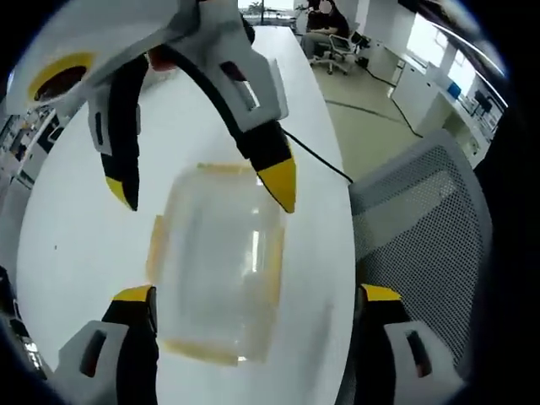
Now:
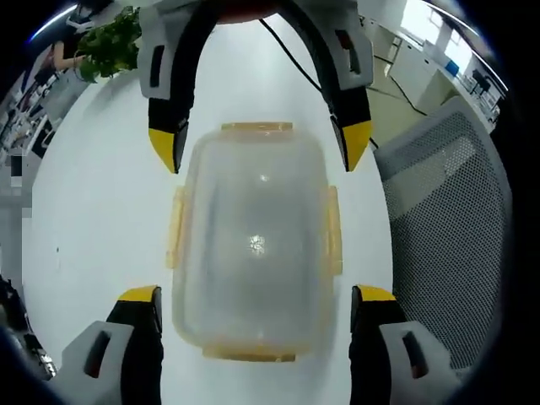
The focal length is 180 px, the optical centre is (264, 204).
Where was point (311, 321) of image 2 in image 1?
[268, 340]
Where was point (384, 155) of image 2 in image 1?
[358, 190]
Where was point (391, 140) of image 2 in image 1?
[368, 174]
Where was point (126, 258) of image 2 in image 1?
[115, 267]
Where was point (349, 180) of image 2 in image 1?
[317, 216]
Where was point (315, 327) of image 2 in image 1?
[271, 347]
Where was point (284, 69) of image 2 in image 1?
hidden
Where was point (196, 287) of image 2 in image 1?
[171, 298]
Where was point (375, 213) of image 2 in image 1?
[341, 247]
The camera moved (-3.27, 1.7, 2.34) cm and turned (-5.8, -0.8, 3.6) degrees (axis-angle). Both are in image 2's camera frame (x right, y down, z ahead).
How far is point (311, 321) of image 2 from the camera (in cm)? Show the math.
In image 1: (268, 340)
Lens distortion: too large to triangulate
Estimated depth: about 14.9 cm
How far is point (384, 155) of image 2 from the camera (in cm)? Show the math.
In image 1: (358, 190)
Lens distortion: too large to triangulate
Estimated depth: about 21.1 cm
